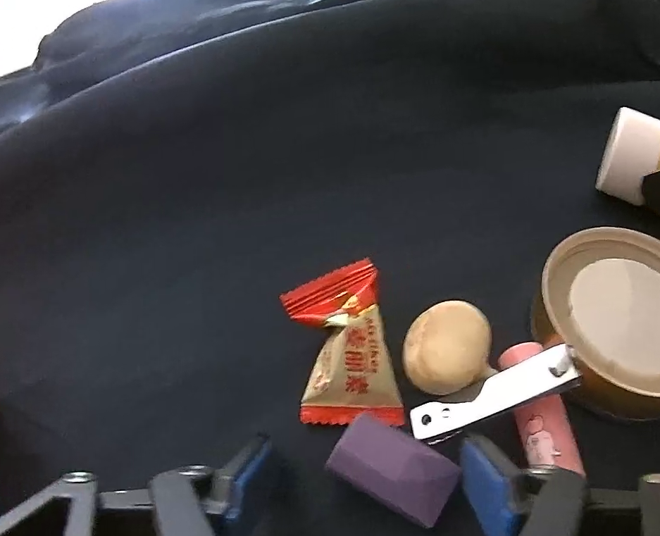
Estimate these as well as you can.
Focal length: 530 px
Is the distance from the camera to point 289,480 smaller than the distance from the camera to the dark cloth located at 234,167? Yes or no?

Yes

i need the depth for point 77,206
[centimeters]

24 cm

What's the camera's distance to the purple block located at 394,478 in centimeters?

14 cm

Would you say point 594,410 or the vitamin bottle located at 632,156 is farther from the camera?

The vitamin bottle located at 632,156

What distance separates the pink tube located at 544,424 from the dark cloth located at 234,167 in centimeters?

18 cm

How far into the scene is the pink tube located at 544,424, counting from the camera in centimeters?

15 cm

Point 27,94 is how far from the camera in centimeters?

33 cm

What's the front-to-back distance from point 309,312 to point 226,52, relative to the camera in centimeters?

6 cm

